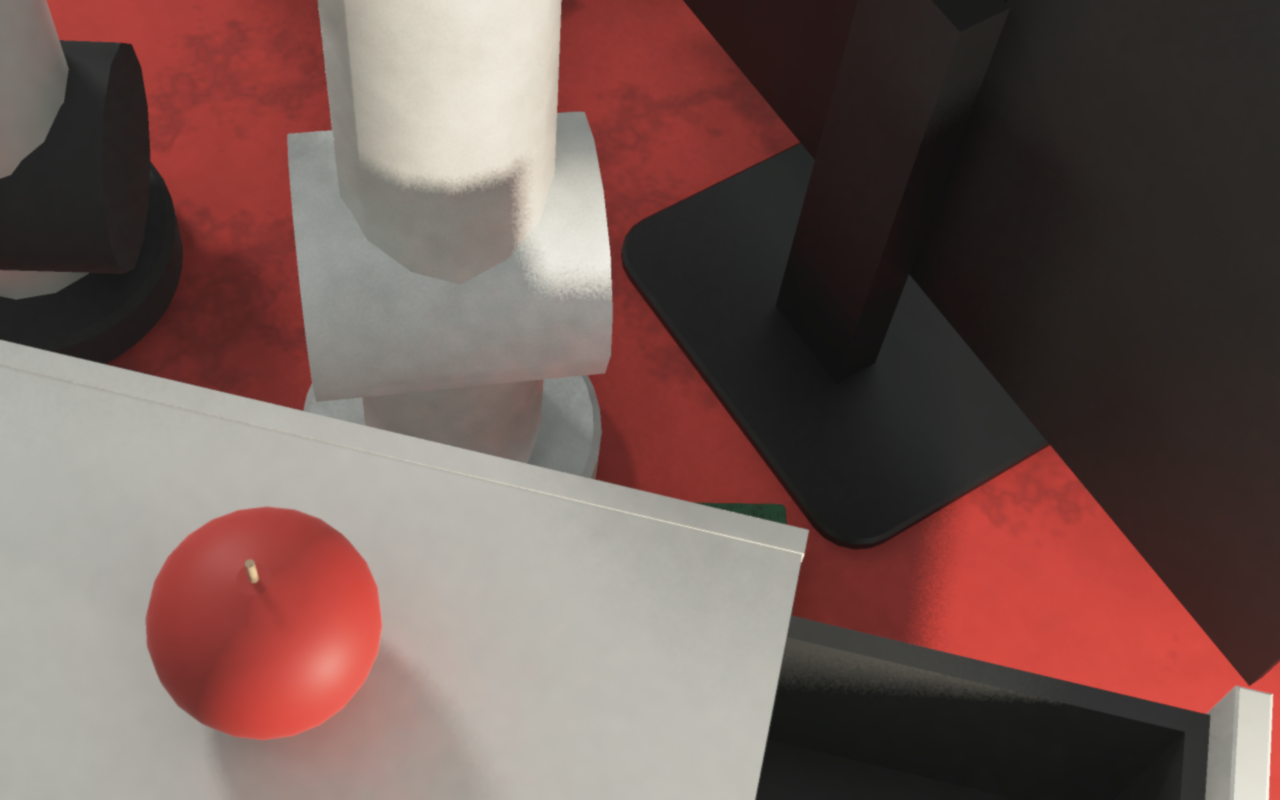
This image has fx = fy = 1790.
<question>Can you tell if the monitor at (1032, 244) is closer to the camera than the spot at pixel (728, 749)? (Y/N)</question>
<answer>N</answer>
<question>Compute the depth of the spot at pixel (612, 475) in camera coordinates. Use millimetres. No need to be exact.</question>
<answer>approx. 892mm</answer>
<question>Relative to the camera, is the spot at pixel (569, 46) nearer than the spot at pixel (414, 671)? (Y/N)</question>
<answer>N</answer>
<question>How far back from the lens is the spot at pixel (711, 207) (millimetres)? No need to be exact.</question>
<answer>approx. 966mm</answer>
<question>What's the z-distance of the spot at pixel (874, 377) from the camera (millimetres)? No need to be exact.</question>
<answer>approx. 921mm</answer>
